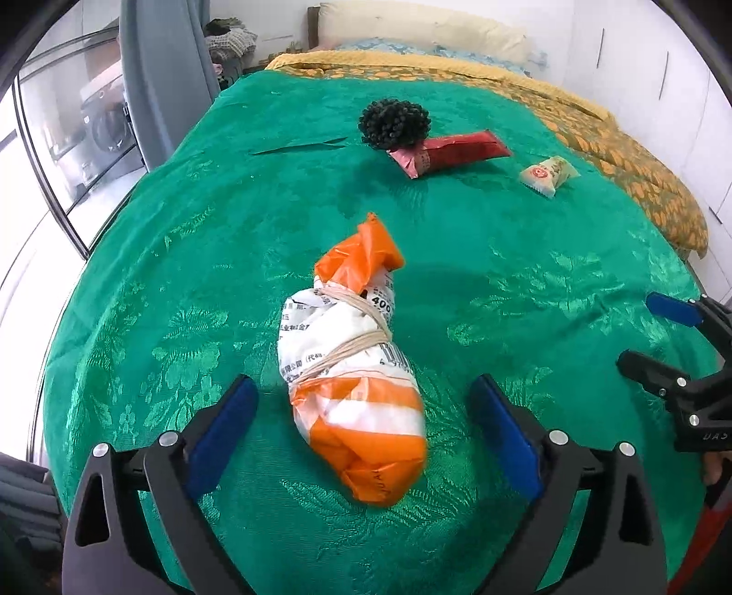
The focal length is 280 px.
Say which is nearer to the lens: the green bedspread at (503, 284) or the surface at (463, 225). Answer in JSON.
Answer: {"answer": "green bedspread at (503, 284)"}
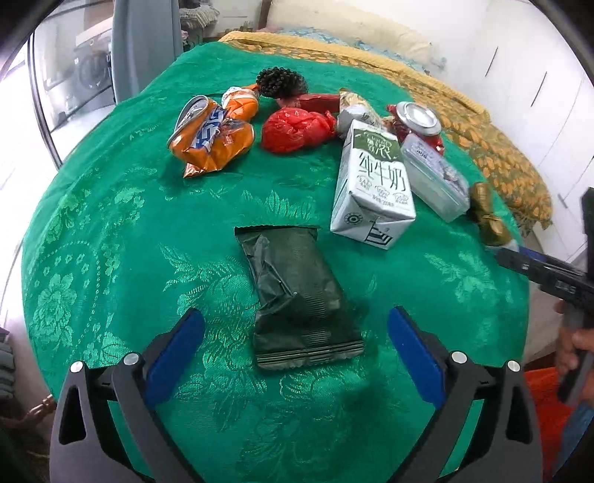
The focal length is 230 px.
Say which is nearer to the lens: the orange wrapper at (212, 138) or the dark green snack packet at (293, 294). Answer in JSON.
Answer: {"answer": "dark green snack packet"}
